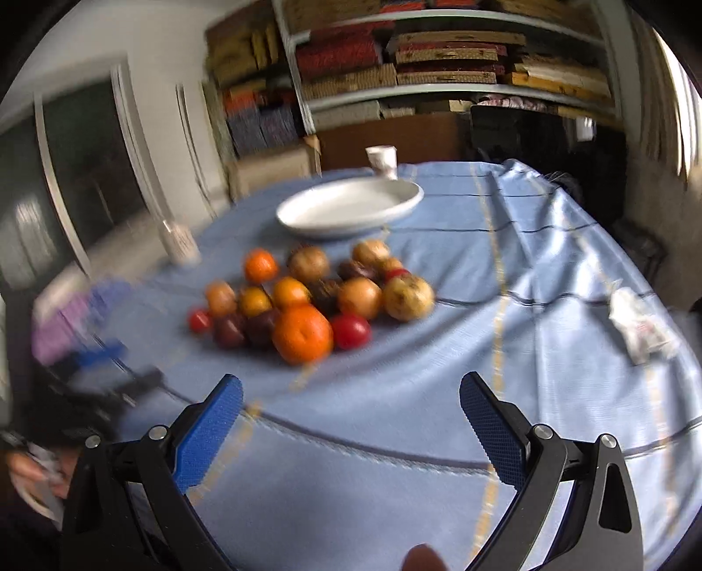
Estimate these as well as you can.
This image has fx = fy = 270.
The surface at (324, 313) and the surface at (190, 293) are 25.2 cm apart.
The nearer to the camera, of the surface at (198, 224) and the surface at (387, 385), is the surface at (387, 385).
Looking through the camera, the surface at (190, 293) is about 37.1 cm away.
The surface at (472, 226) sits 36.6 cm from the camera.
The distance between the lens and the surface at (324, 313) is 26.3 cm.
